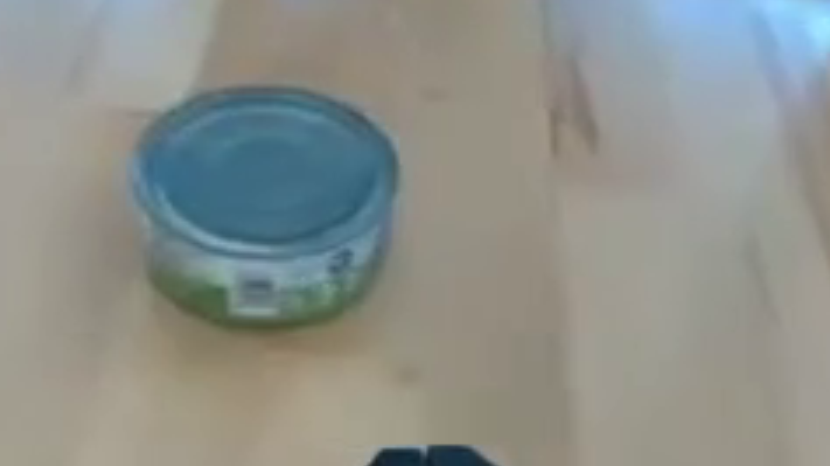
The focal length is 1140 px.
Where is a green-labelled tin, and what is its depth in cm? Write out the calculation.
Location: (267, 162)
Endpoints: (138, 206), (390, 206)
Size in pixels = 390 - 138 = 252 px
True size ≈ 7.7 cm
Depth = focal length * true size / size in pixels = 1140 * 7.7 / 252 = 34.8 cm
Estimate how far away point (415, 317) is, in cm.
36.2
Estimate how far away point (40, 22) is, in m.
0.469
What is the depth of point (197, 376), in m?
0.339
